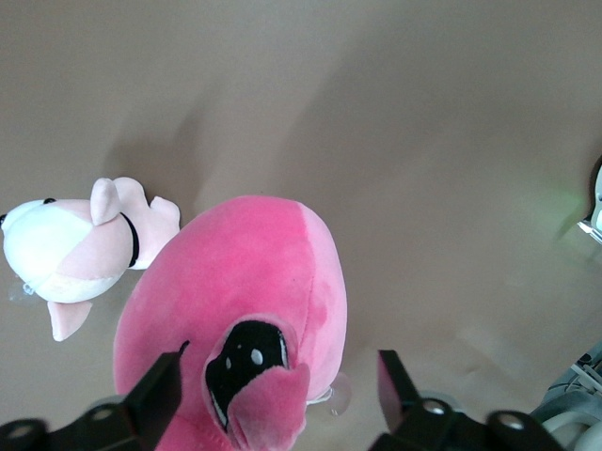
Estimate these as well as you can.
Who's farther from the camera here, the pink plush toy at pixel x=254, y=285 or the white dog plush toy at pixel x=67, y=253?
white dog plush toy
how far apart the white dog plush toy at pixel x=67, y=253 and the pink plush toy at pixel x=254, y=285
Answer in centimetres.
24.6
